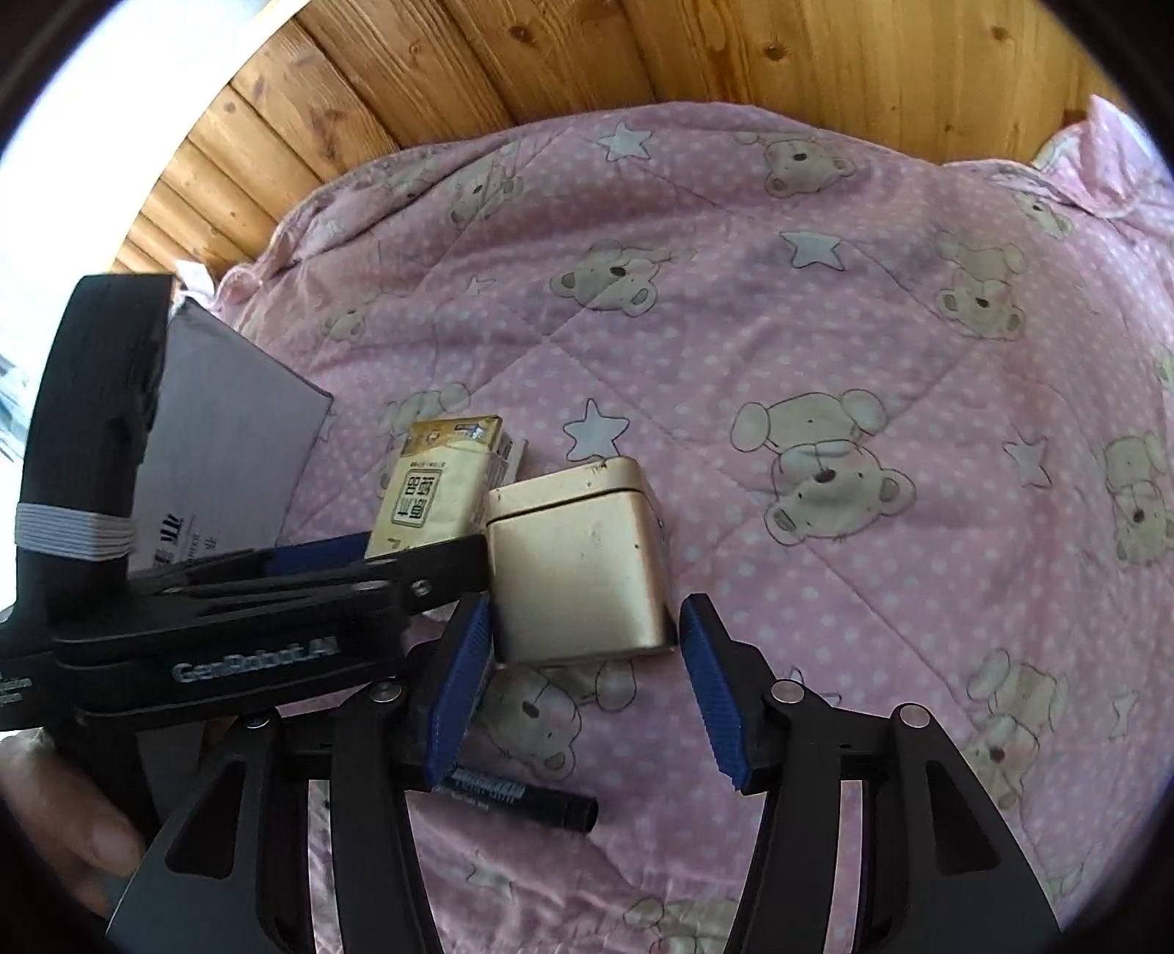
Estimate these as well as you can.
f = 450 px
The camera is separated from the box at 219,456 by 185 mm.
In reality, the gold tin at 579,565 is 47 mm wide.
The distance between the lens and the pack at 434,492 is 156 mm.
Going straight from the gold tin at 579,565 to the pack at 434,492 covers 70 mm.
